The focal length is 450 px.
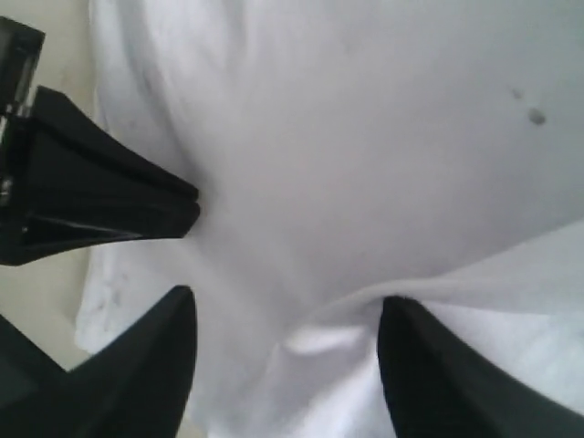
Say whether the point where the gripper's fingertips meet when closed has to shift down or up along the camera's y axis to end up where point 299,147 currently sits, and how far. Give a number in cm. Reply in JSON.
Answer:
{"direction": "up", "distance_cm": 5.2}

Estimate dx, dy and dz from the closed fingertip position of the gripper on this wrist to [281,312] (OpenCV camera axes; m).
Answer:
(-0.003, 0.018, 0.079)

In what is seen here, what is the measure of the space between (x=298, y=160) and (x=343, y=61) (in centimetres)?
4.1

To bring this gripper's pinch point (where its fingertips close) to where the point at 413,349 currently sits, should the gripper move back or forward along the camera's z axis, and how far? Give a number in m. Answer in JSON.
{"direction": "back", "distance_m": 0.028}

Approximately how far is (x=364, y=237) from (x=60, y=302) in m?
0.23

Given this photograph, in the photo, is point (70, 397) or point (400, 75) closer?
point (70, 397)

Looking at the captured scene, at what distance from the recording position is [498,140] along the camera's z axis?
135 millimetres

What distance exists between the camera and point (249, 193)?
0.19m

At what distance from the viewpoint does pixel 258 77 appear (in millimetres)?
175

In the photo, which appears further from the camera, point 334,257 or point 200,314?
point 200,314

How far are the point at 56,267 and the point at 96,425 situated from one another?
10.73 inches

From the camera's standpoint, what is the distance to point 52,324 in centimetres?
31.7

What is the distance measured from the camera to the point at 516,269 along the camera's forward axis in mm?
141

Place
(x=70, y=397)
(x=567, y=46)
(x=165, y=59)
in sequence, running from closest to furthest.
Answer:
(x=70, y=397) < (x=567, y=46) < (x=165, y=59)

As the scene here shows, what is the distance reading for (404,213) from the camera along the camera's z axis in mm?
157

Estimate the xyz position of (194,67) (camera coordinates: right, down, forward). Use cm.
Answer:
(-4.0, -5.6, 19.1)

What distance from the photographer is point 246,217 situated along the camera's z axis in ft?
0.64

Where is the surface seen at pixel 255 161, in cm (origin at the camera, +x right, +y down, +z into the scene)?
(-1.5, -1.6, 18.6)

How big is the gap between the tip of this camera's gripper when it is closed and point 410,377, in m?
0.04

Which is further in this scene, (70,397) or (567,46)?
(567,46)

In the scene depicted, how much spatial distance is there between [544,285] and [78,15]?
240mm

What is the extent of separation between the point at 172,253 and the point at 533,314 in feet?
0.53

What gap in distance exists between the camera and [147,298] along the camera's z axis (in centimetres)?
24.8

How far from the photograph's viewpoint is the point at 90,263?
10.70 inches

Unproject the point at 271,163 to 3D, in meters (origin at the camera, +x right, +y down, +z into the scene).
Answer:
(-0.008, -0.014, 0.182)

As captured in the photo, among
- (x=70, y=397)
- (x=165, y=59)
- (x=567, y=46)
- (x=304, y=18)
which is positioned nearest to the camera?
(x=70, y=397)

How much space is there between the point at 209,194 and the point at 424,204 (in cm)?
9.8
